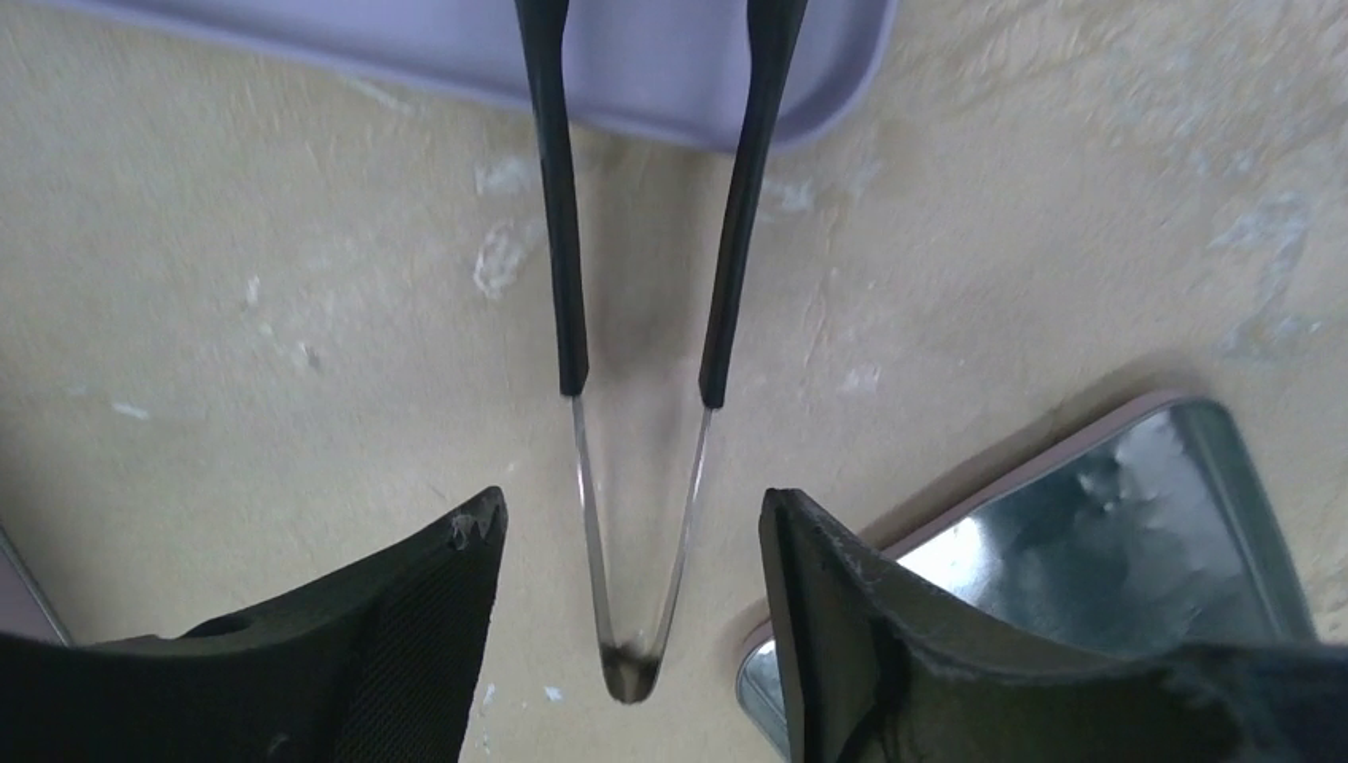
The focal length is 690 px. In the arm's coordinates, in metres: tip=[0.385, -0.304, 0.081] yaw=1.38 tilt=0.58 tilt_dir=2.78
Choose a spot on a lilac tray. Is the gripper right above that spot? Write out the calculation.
Lilac tray: at (657, 51)
Where the gripper would land: (635, 415)
Offset right in the picture ≈ 0.007 m
Offset up in the picture ≈ 0.101 m
Picture right, in the arm's axes = (cos(yaw), sin(yaw)) = (cos(1.38), sin(1.38)) = (0.190, 0.982)
Picture up, in the arm's axes = (-sin(yaw), cos(yaw)) = (-0.982, 0.190)
Move = offset right · picture right + offset up · picture up = 0.007 · (0.190, 0.982) + 0.101 · (-0.982, 0.190) = (-0.098, 0.026) m
Target = tip + move = (0.385, -0.304) + (-0.098, 0.026) = (0.287, -0.278) m
Distance to move = √((-0.098)² + 0.026²) = 0.101 m
Lined up (within 0.02 m)? 0.101 ≥ 0.02, so no
